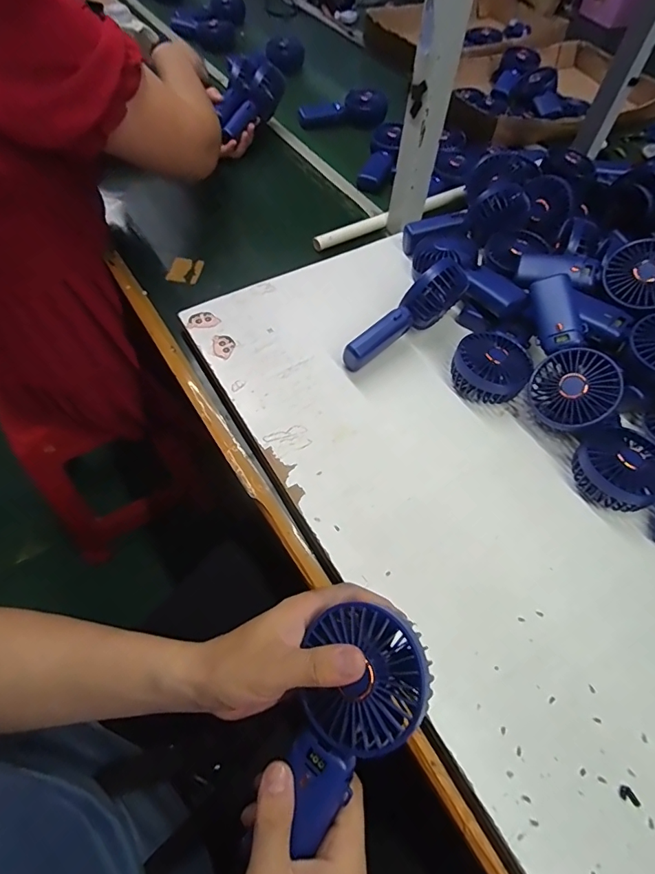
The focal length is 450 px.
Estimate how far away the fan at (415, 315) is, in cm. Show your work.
Edge pixels: (350, 371), (461, 266)
Physical size ≈ 18.4 cm
Apparent size = √((461 - 350)² + (371 - 266)²) = 153 px
Distance = focal length · physical size / apparent size = 450 · 18.4 / 153 = 54.1 cm
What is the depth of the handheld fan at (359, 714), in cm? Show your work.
Edge pixels: (343, 603), (311, 858)
Physical size ≈ 16.2 cm
Apparent size = √((343 - 311)² + (858 - 603)²) = 257 px
Distance = focal length · physical size / apparent size = 450 · 16.2 / 257 = 28.4 cm
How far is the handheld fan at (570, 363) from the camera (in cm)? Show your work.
Edge pixels: (566, 275), (560, 431)
Physical size ≈ 17.3 cm
Apparent size = √((566 - 560)² + (431 - 275)²) = 156 px
Distance = focal length · physical size / apparent size = 450 · 17.3 / 156 = 49.9 cm
